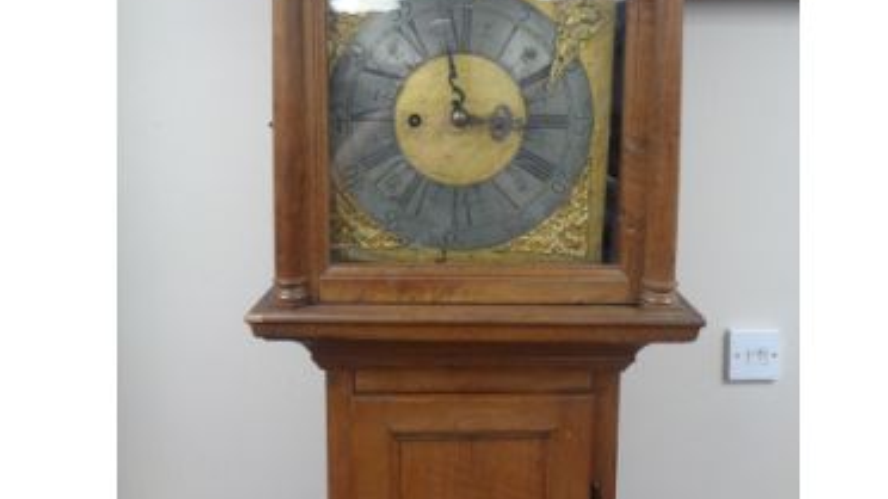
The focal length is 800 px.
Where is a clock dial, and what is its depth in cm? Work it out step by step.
Pixel: (459, 120)
Edges: (344, 13), (600, 230)
Size in pixels = sqrt((600 - 344)^2 + (230 - 13)^2) = 336 px
Actual size ≈ 36.1 cm
Depth = focal length * actual size / size in pixels = 800 * 36.1 / 336 = 86.0 cm
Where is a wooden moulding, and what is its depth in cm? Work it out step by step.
Pixel: (481, 325)
Edges: (251, 325), (700, 325)
Size in pixels = 700 - 251 = 449 px
Actual size ≈ 47.6 cm
Depth = focal length * actual size / size in pixels = 800 * 47.6 / 449 = 84.8 cm
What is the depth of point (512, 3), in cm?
85.0
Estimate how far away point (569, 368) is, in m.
0.89
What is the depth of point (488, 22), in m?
0.85
